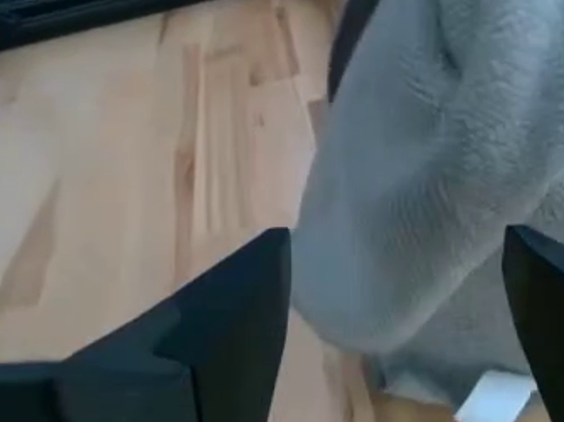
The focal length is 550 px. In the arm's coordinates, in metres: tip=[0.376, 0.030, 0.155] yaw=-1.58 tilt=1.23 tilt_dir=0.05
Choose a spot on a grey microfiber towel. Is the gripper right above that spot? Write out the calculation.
Grey microfiber towel: at (478, 105)
Spot straight below the gripper: below the picture
Error right in the picture: about 0.021 m
Error up in the picture: about 0.030 m
Picture right, in the arm's axes = (cos(yaw), sin(yaw)) = (cos(-1.58), sin(-1.58)) = (-0.009, -1.000)
Picture up, in the arm's axes = (-sin(yaw), cos(yaw)) = (1.000, -0.009)
Move = error right * picture right + error up * picture up = 0.021 * (-0.009, -1.000) + 0.030 * (1.000, -0.009) = (0.030, -0.021) m
Goal = tip + move = (0.376, 0.030) + (0.030, -0.021) = (0.406, 0.009) m
Length of the move = sqrt(0.030^2 + (-0.021)^2) = 0.037 m
Lined up (within 0.02 m)? 0.037 >= 0.02, so no
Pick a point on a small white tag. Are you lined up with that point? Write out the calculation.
Small white tag: at (492, 402)
Spot straight below the gripper: below the picture
Error right in the picture: about 0.024 m
Error up in the picture: about 0.032 m
Picture right, in the arm's axes = (cos(yaw), sin(yaw)) = (cos(-1.58), sin(-1.58)) = (-0.009, -1.000)
Picture up, in the arm's axes = (-sin(yaw), cos(yaw)) = (1.000, -0.009)
Move = error right * picture right + error up * picture up = 0.024 * (-0.009, -1.000) + 0.032 * (1.000, -0.009) = (0.032, -0.024) m
Goal = tip + move = (0.376, 0.030) + (0.032, -0.024) = (0.408, 0.006) m
Length of the move = sqrt(0.032^2 + (-0.024)^2) = 0.040 m
Lined up (within 0.02 m)? 0.040 >= 0.02, so no
